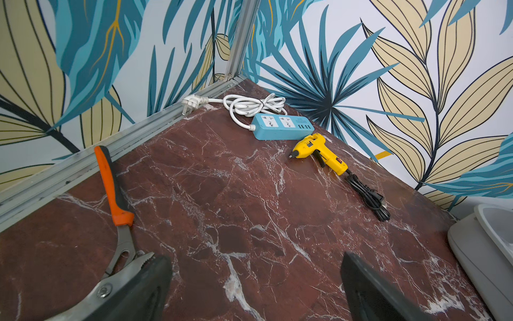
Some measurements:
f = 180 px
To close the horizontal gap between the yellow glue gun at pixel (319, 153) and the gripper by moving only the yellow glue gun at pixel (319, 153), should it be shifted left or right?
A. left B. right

A.

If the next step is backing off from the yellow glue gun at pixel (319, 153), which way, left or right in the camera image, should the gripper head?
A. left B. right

A.

